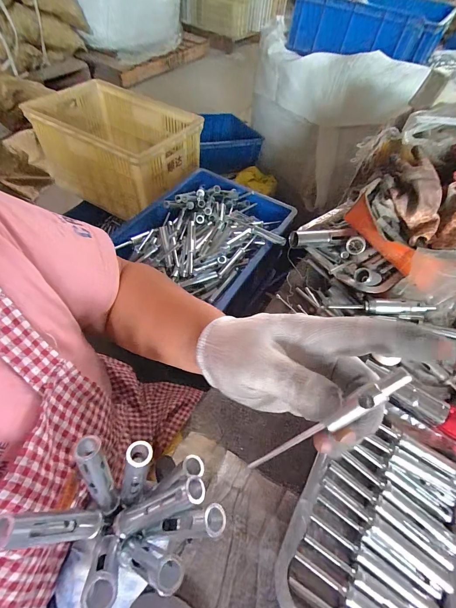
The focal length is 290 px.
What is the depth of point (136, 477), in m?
0.220
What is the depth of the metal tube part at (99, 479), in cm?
22.0
